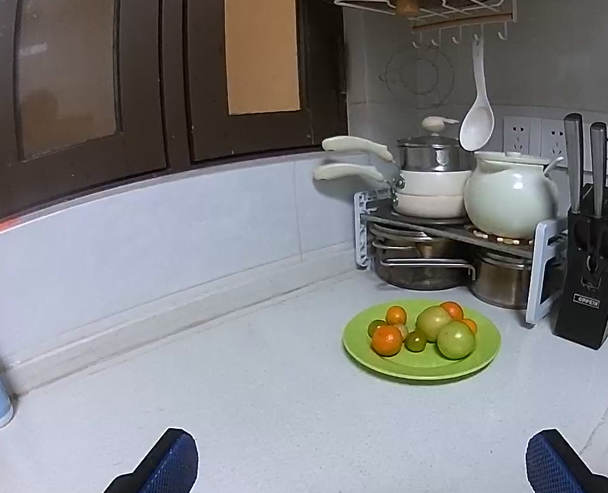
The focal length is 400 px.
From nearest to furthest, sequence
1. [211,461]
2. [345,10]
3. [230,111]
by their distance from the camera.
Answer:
[211,461] → [230,111] → [345,10]

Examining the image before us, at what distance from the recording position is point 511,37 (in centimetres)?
63.7

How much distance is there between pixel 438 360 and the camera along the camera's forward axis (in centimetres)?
48.2

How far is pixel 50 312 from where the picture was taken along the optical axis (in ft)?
1.762

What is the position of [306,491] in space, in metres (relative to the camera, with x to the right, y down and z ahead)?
(-0.004, 0.217, 0.310)

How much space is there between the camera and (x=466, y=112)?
71.1cm

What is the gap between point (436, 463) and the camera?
320 millimetres

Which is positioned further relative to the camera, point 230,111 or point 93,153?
point 230,111

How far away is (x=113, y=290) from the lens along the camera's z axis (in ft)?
1.953

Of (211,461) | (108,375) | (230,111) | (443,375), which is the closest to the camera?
(211,461)

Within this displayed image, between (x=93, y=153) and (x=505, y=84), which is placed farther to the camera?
(x=505, y=84)

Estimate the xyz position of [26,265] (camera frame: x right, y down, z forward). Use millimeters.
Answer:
(-428, 7, 506)

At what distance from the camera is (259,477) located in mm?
332

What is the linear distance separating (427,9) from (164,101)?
0.482m

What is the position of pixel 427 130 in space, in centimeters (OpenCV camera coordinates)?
(22.6, -22.9, 72.1)

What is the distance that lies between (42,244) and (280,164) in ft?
1.422

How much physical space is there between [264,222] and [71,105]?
421 mm

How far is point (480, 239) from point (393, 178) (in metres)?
0.261

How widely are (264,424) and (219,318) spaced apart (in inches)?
12.04

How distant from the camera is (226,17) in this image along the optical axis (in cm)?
67.7

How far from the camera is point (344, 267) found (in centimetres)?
83.5

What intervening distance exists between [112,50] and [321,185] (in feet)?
1.581
